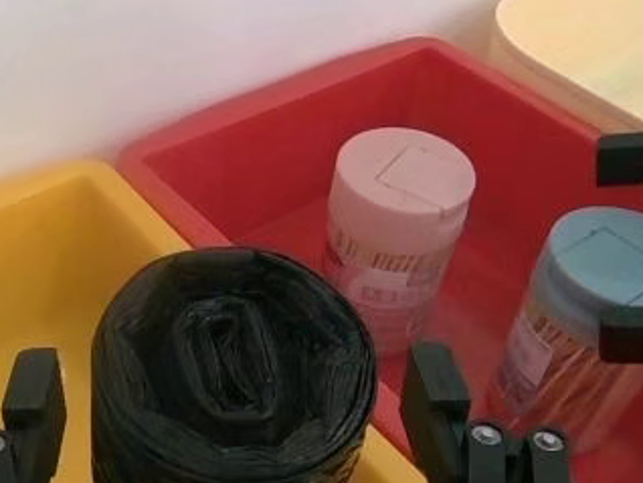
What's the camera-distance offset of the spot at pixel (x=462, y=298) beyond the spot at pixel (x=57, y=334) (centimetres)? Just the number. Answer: 6.2
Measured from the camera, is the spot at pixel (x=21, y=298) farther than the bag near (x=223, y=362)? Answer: yes
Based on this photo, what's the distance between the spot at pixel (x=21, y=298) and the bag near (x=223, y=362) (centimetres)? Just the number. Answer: 19.1
